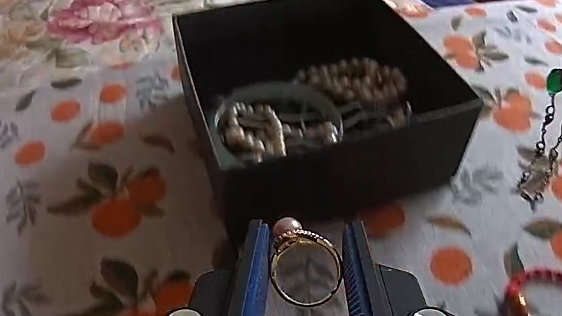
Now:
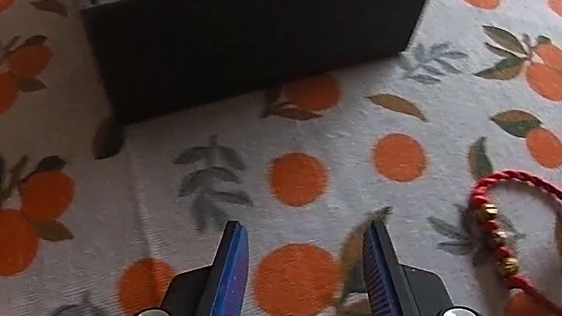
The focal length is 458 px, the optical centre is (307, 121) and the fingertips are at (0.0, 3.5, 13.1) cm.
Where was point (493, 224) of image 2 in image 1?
[524, 311]
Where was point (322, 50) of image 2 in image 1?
[390, 184]
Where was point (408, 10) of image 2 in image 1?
[455, 149]
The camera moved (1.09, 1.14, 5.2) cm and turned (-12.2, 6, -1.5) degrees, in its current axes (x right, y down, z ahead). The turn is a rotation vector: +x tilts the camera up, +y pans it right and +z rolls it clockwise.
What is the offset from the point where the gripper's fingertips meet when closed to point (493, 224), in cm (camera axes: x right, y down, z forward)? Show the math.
Same point in image 1: (524, 311)
Lens distortion: too large to triangulate
Depth: about 14.9 cm
Right of the camera: about 6.6 cm
Down from the camera: about 3.6 cm
From the fingertips = (right, down, depth) - fingertips = (6.6, 3.6, 14.9) - (0.0, 3.5, 13.1) = (6.6, 0.1, 1.8) cm
Would closing now pinch that exact spot? no
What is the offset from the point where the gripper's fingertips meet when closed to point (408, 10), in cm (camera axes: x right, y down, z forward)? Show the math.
Same point in image 1: (455, 149)
Lens distortion: too large to triangulate
Depth: about 17.3 cm
Right of the camera: about 4.0 cm
Down from the camera: about -4.4 cm
From the fingertips = (right, down, depth) - fingertips = (4.0, -4.4, 17.3) - (0.0, 3.5, 13.1) = (4.0, -7.9, 4.2) cm
Would closing now pinch that exact spot? no
